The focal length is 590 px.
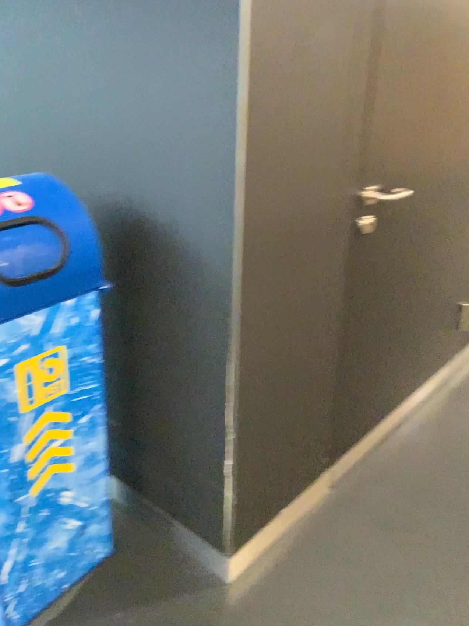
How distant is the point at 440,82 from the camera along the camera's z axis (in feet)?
6.01

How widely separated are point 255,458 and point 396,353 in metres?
0.81

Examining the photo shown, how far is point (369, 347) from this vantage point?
197 centimetres

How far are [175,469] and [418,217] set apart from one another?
3.75 feet

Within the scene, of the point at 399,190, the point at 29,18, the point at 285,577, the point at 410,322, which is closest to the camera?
the point at 29,18

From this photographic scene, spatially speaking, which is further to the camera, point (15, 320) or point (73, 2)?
point (73, 2)

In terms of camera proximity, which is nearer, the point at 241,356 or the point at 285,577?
the point at 241,356

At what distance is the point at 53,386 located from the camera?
1.39m

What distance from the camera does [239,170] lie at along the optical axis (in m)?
1.22

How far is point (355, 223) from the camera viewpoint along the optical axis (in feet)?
5.43

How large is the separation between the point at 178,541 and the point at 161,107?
1254 mm

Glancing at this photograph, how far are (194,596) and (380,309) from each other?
3.40 ft

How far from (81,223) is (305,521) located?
1.17 m

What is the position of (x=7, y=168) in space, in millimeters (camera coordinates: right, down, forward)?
(-727, -463, 1859)

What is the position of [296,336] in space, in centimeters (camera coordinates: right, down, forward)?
(17, 6, 158)

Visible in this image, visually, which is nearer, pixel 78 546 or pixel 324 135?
pixel 324 135

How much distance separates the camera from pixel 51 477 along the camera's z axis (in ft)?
4.79

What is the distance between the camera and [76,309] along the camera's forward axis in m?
1.39

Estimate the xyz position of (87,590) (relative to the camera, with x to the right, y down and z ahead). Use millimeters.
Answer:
(-406, 765, 1633)

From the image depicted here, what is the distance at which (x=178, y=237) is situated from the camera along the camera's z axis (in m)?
1.41

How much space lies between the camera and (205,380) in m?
1.50

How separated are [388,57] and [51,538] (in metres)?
1.54

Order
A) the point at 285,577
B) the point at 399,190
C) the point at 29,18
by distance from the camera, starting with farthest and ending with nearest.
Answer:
the point at 399,190, the point at 285,577, the point at 29,18
